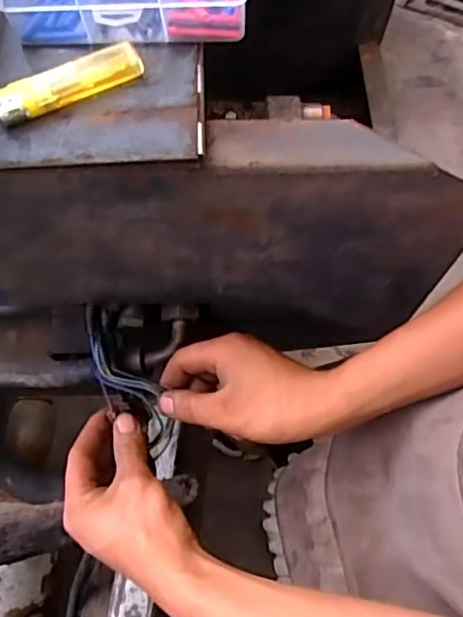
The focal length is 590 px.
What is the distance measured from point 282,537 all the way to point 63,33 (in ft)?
1.761

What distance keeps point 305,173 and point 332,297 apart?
0.573ft

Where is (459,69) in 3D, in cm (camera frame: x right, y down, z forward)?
(71.3, -76.2, 181.4)

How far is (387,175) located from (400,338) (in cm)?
12.8

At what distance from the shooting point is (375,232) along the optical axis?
36.9 cm

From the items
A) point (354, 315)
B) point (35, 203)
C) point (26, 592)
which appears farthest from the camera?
point (26, 592)

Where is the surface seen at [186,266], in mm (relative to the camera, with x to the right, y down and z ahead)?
(-32, -32, 411)

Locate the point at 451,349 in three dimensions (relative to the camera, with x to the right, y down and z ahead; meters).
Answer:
(0.137, 0.023, 0.380)

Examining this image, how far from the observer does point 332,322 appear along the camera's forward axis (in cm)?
52.1

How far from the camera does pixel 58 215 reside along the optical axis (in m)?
0.337

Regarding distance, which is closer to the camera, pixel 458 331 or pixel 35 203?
pixel 35 203

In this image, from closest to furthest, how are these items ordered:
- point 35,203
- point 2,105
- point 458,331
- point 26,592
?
1. point 2,105
2. point 35,203
3. point 458,331
4. point 26,592

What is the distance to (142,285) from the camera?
0.443 metres

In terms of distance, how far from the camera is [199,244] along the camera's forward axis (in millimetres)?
377

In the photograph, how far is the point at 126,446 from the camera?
0.447 meters

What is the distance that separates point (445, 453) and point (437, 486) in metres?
0.025

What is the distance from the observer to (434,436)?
39.0 cm

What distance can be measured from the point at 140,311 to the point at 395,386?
20.8 cm

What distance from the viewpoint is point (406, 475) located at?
416 millimetres

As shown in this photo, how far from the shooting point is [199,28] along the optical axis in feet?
1.016

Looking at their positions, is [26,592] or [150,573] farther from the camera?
[26,592]

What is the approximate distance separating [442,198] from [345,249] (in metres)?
0.076

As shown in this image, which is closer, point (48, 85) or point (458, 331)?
point (48, 85)
